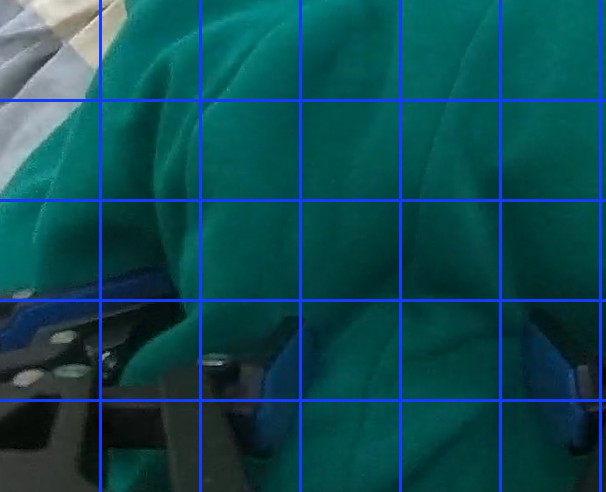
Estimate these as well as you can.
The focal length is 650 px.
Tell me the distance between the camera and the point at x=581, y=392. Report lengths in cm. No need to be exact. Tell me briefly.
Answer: I'd say 9 centimetres.
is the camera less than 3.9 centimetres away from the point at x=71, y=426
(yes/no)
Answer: No
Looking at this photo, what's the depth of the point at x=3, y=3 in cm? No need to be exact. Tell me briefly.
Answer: Somewhere near 48 centimetres.
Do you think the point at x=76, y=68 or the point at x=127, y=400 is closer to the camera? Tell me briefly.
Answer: It looks like the point at x=127, y=400 is nearer.
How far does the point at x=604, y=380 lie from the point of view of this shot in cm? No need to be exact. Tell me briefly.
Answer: 9 centimetres, roughly.
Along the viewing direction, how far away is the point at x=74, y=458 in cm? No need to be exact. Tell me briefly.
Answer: The point at x=74, y=458 sits about 7 centimetres away.
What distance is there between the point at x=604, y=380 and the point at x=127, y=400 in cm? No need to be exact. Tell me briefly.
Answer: They're about 7 centimetres apart.
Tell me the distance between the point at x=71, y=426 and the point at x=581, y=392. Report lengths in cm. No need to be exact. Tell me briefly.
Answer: About 7 centimetres.
